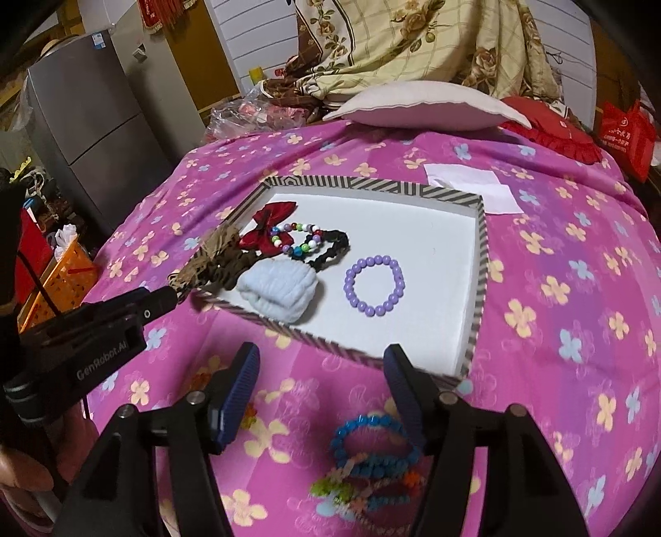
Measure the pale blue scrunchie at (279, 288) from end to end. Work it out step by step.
Physical span: about 6.0 cm
Edges: (266, 316), (284, 257)
Span in the image = sqrt((284 - 266)^2 + (316 - 257)^2) = 62 px
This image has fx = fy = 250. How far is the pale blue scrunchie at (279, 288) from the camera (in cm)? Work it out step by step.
Depth = focal length * physical span / span in the image = 250 * 6.0 / 62 = 24.2 cm
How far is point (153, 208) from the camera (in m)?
0.577
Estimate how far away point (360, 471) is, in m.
0.146
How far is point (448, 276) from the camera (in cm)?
23.6
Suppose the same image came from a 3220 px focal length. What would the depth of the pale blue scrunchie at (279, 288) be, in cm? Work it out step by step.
Depth = focal length * physical span / span in the image = 3220 * 6.0 / 62 = 311.6 cm
